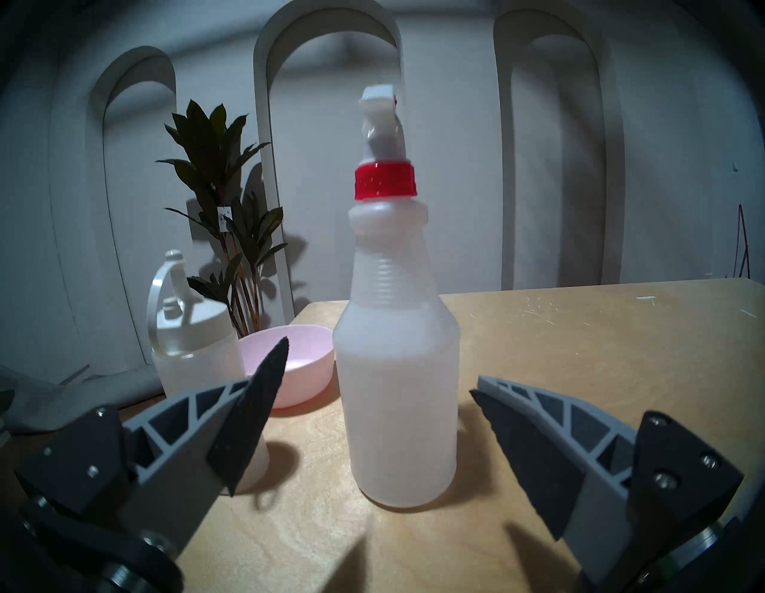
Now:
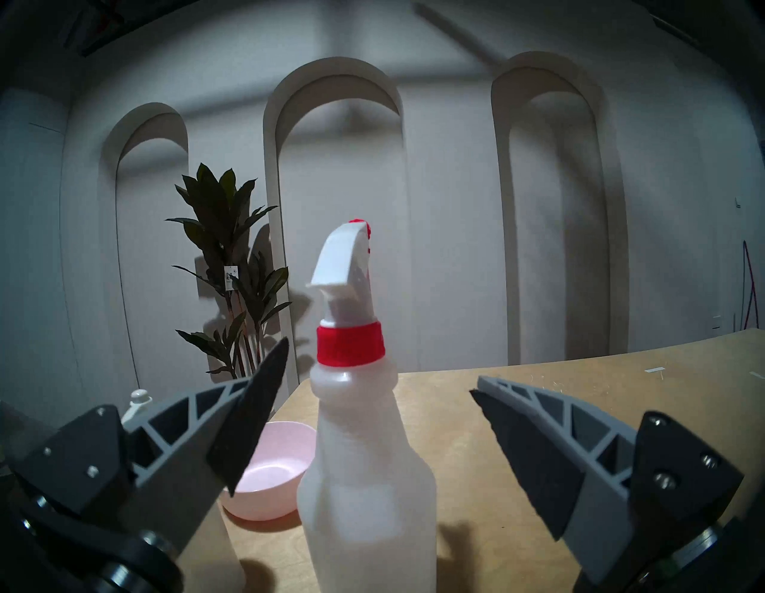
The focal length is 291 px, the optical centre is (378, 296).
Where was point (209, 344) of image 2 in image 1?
[206, 286]
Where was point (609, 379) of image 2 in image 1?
[602, 302]
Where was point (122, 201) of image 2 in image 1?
[110, 147]
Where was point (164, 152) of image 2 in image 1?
[151, 95]
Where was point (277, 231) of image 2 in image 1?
[269, 170]
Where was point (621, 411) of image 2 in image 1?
[614, 325]
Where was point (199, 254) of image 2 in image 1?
[191, 196]
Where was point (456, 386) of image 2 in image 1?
[456, 305]
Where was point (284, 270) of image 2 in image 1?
[278, 211]
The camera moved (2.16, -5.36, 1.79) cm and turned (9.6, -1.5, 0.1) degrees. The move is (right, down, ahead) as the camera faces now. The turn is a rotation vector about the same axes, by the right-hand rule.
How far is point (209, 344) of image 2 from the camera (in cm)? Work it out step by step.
Same point in image 1: (206, 286)
Lens distortion: too large to triangulate
Estimated depth ≈ 143.7 cm
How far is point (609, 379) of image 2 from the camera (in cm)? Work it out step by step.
Same point in image 1: (602, 302)
Lens distortion: too large to triangulate
Estimated depth ≈ 45.4 cm
